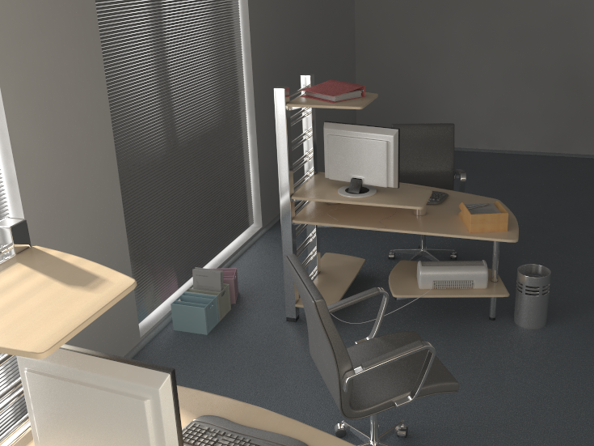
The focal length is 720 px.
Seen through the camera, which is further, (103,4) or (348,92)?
(348,92)

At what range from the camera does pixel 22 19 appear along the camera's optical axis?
3.40 m

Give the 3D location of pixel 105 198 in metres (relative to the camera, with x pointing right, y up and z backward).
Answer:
(-1.09, 0.14, -4.13)

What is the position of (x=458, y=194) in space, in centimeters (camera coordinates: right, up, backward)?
(111, 19, -487)

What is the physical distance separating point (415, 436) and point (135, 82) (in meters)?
2.64

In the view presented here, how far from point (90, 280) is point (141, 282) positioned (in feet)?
8.86

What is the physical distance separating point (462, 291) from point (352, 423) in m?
1.22

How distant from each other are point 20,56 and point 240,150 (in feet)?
8.81

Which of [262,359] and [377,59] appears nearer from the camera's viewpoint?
[262,359]

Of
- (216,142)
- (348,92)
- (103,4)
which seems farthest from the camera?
(216,142)

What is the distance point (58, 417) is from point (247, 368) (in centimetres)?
229

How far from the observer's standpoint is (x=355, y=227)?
440cm

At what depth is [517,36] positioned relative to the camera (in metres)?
7.96

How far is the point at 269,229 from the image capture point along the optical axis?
6.44m

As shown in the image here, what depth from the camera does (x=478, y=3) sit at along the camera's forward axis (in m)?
7.99

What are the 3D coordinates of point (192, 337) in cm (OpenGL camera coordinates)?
(-67, -74, -469)

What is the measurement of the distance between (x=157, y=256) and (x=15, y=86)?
5.72ft

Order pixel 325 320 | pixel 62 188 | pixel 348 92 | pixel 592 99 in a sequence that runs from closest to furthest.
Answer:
1. pixel 325 320
2. pixel 62 188
3. pixel 348 92
4. pixel 592 99

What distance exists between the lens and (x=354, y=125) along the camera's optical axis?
4.43m

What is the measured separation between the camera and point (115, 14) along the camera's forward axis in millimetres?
4178

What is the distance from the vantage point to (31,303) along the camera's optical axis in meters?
1.93

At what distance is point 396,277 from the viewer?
474cm

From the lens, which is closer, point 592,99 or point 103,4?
point 103,4
